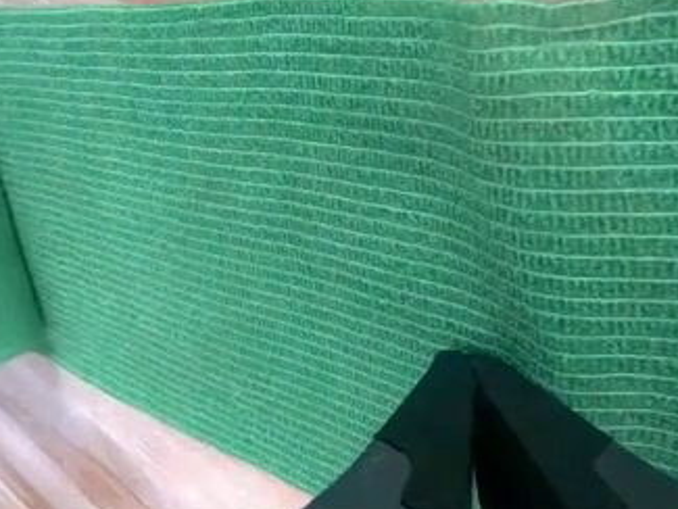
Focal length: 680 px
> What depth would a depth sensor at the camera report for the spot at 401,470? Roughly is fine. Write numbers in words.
seven centimetres
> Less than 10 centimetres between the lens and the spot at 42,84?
no
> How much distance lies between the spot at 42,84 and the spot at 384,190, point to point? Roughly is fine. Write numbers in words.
ten centimetres
